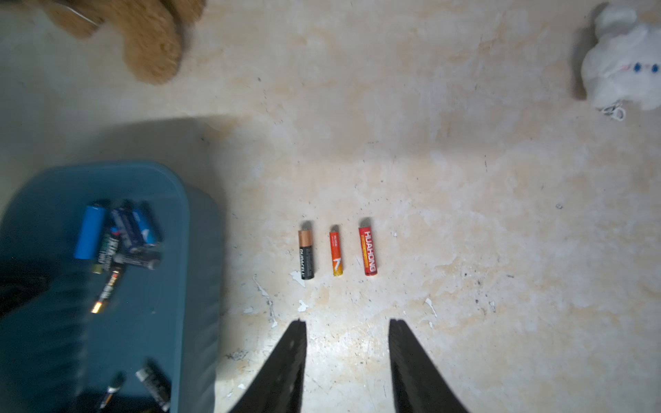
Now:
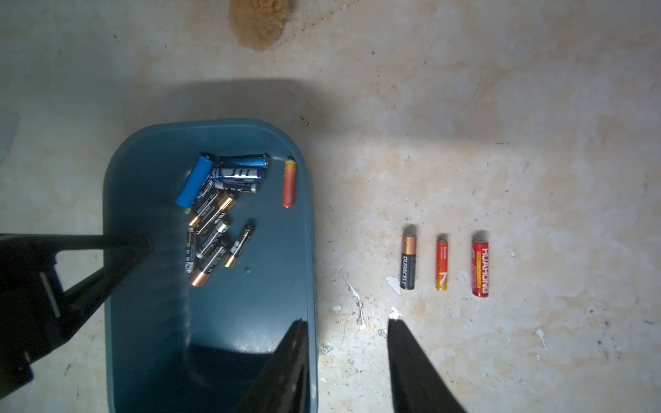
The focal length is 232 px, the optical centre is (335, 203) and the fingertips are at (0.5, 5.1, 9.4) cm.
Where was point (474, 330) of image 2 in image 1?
[374, 309]
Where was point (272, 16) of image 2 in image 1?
[162, 55]
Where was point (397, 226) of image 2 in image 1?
[295, 224]
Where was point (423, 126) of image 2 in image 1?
[307, 135]
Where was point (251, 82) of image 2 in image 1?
[154, 112]
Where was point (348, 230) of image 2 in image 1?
[252, 234]
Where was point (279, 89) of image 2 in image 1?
[180, 116]
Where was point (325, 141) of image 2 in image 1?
[224, 156]
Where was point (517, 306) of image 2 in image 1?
[406, 280]
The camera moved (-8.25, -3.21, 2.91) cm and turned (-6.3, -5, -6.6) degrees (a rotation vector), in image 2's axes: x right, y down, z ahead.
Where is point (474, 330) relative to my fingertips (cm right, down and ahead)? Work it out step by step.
Same point in image 1: (374, 309)
Lens distortion: small
Without the rotation = (374, 309) rotated by (6.3, 5, 6.6) degrees = (382, 286)
Shift in x = 382 − 474 = -92 px
Pixels from centre = 382 − 335 = 47 px
Depth = (focal length × move right − pixels from centre × move ahead) ÷ shift = (232 × (-8.25) − 47 × 2.91) ÷ (-92) = (-1914 − 136.77) ÷ (-92) = -2050.77 ÷ (-92) = 22.3 cm
Right of the camera ≈ 13.4 cm
Down from the camera ≈ 11.4 cm
From the fingertips = (right, down, depth) − fingertips = (13.4, 11.4, 22.3) − (0.5, 5.1, 9.4) = (12.9, 6.3, 12.9) cm
Would closing now pinch that exact spot? no
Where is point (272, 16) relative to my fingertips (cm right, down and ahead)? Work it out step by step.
Same point in image 1: (162, 55)
Lens distortion: small
Without the rotation = (162, 55) rotated by (6.3, 5, 6.6) degrees = (199, 8)
Shift in x = 199 − 272 = -73 px
Pixels from centre = 199 − 335 = -136 px
Depth = (focal length × move right − pixels from centre × move ahead) ÷ shift = (232 × (-8.25) − (-136) × 2.91) ÷ (-73) = (-1914 − (-395.76)) ÷ (-73) = -1518.24 ÷ (-73) = 20.8 cm
Right of the camera ≈ -5.7 cm
Down from the camera ≈ -15.7 cm
From the fingertips = (right, down, depth) − fingertips = (-5.7, -15.7, 20.8) − (0.5, 5.1, 9.4) = (-6.2, -20.8, 11.4) cm
Would closing now pinch that exact spot? no
